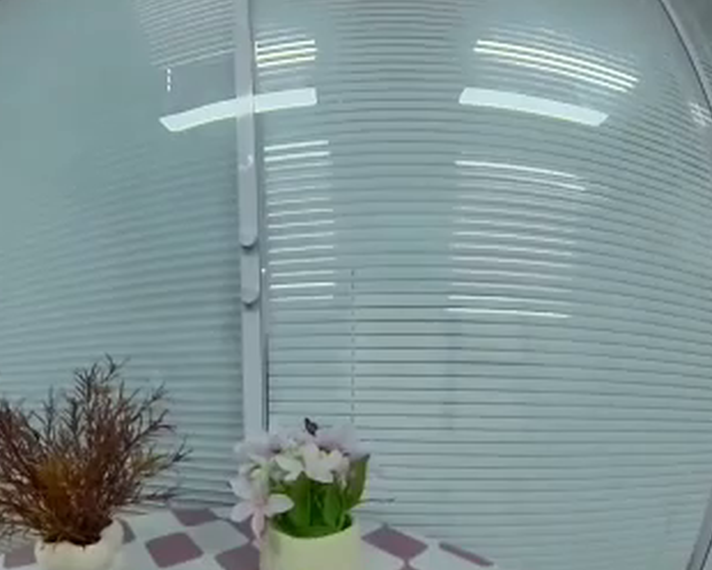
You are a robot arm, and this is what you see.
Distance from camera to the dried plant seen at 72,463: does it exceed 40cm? nope
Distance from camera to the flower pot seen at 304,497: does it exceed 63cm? nope
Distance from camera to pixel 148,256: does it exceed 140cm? nope
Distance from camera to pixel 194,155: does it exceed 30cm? yep
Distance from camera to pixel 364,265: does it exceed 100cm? nope
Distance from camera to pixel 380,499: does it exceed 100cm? nope
